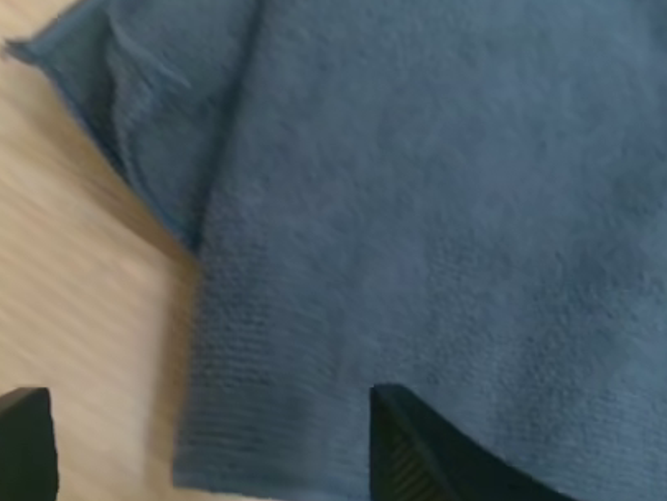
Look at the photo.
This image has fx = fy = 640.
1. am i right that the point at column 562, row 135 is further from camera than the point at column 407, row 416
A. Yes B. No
A
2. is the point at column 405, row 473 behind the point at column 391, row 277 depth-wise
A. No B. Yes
A
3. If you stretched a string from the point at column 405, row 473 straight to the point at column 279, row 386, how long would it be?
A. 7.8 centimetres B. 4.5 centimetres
B
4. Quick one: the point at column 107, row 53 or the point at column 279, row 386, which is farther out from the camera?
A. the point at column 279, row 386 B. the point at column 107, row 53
B
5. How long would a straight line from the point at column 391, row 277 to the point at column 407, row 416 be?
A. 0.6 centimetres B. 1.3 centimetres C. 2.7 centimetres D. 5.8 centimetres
D
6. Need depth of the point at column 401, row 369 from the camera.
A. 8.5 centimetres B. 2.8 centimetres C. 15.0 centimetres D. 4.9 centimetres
C
